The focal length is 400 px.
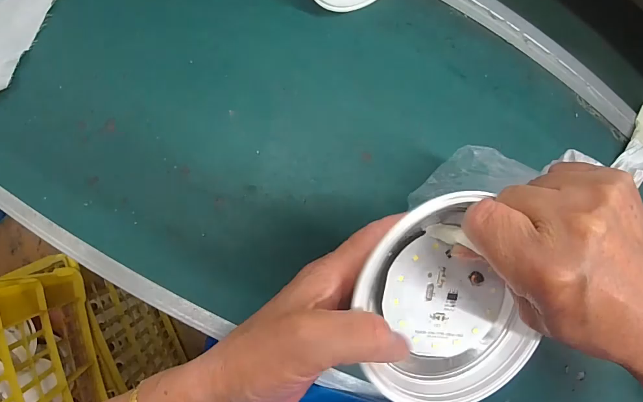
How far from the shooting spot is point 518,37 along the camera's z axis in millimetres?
365

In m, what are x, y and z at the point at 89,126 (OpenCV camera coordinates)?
(-0.208, -0.069, 0.311)

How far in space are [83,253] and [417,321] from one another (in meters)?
0.28

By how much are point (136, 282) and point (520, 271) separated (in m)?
0.29

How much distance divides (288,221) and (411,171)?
0.381 ft

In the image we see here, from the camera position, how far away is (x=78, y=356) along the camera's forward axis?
563 mm

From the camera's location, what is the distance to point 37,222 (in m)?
0.30

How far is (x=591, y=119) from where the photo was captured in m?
0.37

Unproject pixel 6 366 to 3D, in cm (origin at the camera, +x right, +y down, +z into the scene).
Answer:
(-38.7, 19.7, 34.0)

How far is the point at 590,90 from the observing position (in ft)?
1.23

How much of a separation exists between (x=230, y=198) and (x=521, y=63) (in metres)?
0.32

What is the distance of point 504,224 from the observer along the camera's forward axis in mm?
151

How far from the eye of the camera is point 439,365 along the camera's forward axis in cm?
21.2

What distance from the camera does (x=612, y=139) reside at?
0.38 m

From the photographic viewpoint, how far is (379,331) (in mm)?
159

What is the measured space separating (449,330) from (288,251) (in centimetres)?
15.3

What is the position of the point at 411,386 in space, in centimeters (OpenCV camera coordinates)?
(4.9, 10.1, 19.6)
